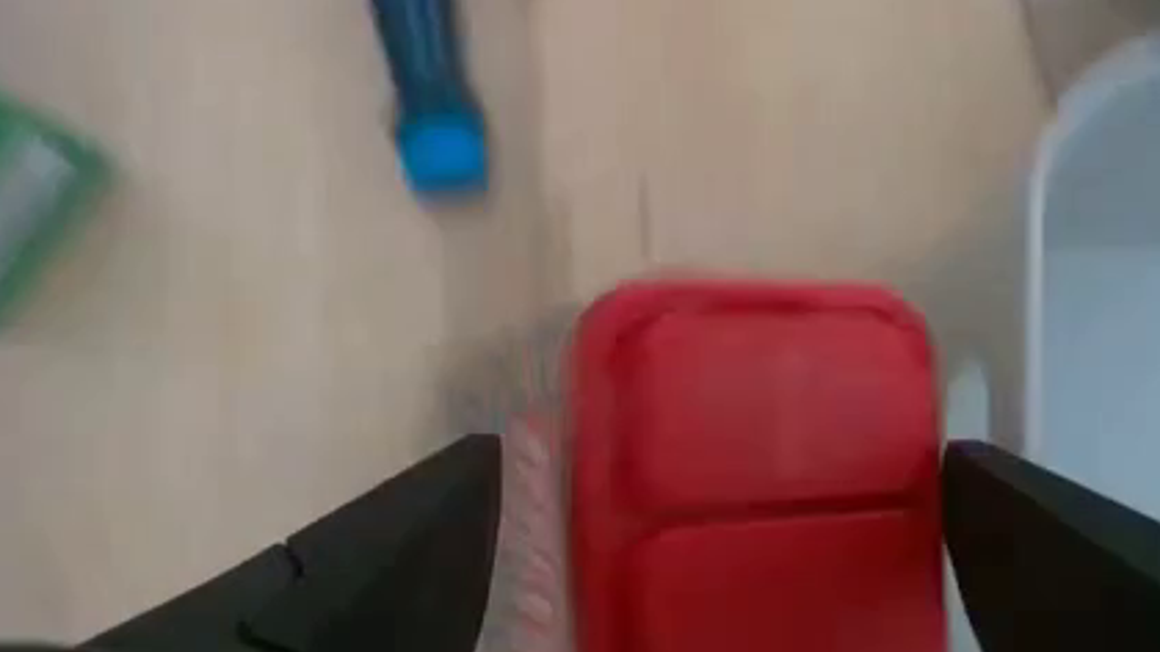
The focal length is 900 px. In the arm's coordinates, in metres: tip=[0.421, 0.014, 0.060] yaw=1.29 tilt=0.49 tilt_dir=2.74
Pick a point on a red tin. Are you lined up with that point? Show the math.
Red tin: at (749, 540)
Where the gripper would land: (740, 469)
Offset right in the picture ≈ -0.001 m
Offset up in the picture ≈ -0.007 m
Picture right, in the arm's axes = (cos(yaw), sin(yaw)) = (cos(1.29), sin(1.29)) = (0.277, 0.961)
Picture up, in the arm's axes = (-sin(yaw), cos(yaw)) = (-0.961, 0.277)
Move = offset right × picture right + offset up × picture up = -0.001 × (0.277, 0.961) + (-0.007) × (-0.961, 0.277) = (0.006, -0.003) m
Target = tip + move = (0.421, 0.014) + (0.006, -0.003) = (0.427, 0.011) m
Length of the move = √(0.006² + (-0.003)²) = 0.007 m
Lined up (within 0.02 m)? 0.007 < 0.02, so yes
